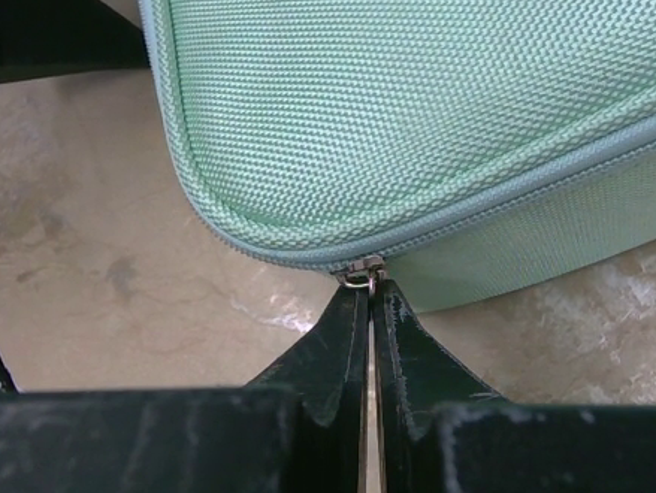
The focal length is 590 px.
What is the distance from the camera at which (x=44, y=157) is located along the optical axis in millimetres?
316

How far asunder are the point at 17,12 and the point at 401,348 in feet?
0.862

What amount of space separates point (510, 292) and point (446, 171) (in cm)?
9.7

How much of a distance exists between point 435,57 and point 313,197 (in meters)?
0.038

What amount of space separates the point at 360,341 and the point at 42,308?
228mm

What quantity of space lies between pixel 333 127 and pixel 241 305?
0.432 feet

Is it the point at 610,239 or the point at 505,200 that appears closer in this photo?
the point at 505,200

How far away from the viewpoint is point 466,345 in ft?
0.642

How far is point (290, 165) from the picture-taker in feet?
0.400

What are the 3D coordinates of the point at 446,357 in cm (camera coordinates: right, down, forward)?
(1.9, 1.8, 9.3)

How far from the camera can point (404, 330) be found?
0.105m

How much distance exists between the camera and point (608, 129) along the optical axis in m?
0.102

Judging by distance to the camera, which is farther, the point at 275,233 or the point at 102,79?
the point at 102,79

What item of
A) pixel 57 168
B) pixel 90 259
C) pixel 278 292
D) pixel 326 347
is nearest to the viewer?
pixel 326 347

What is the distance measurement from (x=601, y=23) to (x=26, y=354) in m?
0.272

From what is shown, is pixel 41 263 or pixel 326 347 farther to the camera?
pixel 41 263

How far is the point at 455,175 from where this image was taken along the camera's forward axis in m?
0.110

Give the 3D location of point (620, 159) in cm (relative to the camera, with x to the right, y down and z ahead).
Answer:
(5.5, -1.6, 10.6)

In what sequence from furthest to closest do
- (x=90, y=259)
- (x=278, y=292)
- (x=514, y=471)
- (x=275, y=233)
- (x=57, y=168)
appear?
(x=57, y=168)
(x=90, y=259)
(x=278, y=292)
(x=275, y=233)
(x=514, y=471)

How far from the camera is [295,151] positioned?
0.123 metres

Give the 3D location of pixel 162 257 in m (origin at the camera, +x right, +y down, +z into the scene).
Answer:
(-0.072, 0.005, 0.262)

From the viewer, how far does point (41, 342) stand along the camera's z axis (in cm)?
27.8

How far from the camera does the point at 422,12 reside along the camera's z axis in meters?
0.121
